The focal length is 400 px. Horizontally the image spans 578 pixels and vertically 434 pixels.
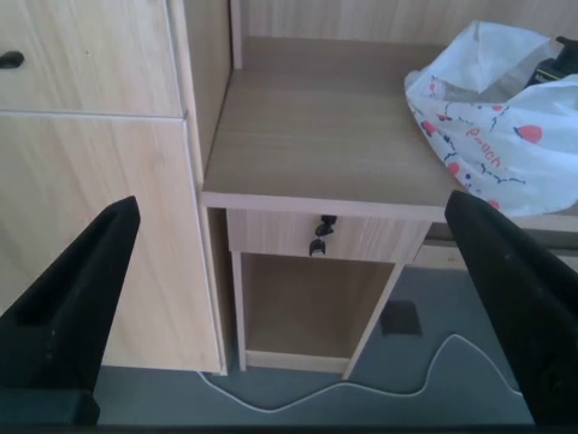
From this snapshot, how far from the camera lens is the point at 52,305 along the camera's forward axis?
0.277 ft

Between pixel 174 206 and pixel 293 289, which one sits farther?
pixel 293 289

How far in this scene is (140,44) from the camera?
1.212 feet

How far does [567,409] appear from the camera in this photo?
8.2cm

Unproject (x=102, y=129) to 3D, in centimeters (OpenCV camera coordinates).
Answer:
(-21.2, -9.9, 43.7)

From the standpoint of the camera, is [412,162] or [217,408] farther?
[217,408]

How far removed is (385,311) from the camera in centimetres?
117.5

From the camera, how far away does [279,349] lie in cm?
97.4

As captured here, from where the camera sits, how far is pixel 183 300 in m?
0.707

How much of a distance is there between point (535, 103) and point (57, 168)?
585mm

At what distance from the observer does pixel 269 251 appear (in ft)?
2.027

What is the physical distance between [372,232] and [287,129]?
0.652 feet

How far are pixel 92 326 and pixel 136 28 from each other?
1.135 ft

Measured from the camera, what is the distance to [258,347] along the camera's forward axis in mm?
968

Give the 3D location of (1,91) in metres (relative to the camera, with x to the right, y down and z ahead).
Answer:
(-0.308, -0.135, 0.402)

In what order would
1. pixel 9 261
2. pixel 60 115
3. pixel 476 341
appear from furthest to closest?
1. pixel 476 341
2. pixel 9 261
3. pixel 60 115

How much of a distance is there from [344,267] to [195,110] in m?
0.765

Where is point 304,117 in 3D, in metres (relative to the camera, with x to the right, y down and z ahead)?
(0.022, -0.155, 0.634)

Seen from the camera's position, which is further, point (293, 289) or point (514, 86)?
point (293, 289)

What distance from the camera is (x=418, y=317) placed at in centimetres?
117.3

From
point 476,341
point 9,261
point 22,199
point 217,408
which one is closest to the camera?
point 22,199

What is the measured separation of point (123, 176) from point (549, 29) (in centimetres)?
83.8

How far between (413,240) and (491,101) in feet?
0.896
